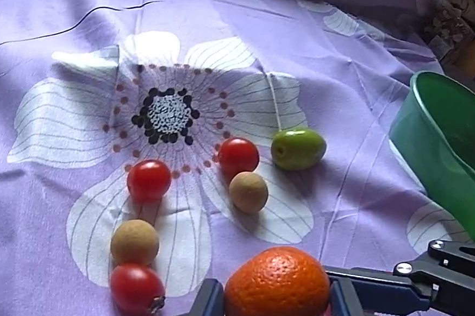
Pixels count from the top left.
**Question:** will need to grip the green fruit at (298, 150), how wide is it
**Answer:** 42 millimeters

